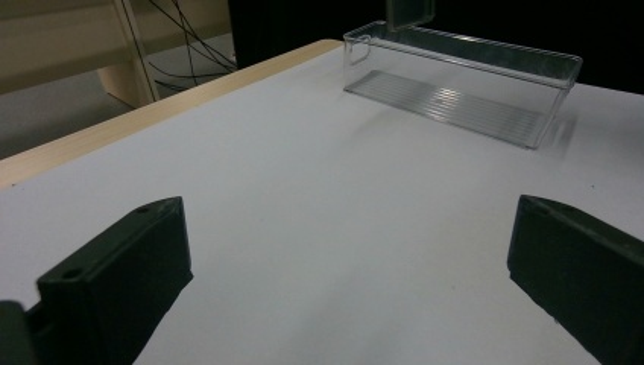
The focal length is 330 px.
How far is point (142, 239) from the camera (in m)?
0.067
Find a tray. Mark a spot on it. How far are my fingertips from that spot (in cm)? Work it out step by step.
Where the fingertips would meet: pixel (350, 204), depth ≈ 11.4 cm
Tray: pixel (464, 84), depth ≈ 37.8 cm
Forward = object depth - fingertip depth = 37.8 - 11.4 = 26.4 cm
Right of the fingertips ≈ 15.4 cm
Down from the fingertips ≈ -12.1 cm
Total distance = √(forward² + right² + down²) = √(26.4² + 15.4² + (-12.1)²) = 32.9 cm
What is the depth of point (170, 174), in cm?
31.5
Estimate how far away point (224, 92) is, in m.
0.492
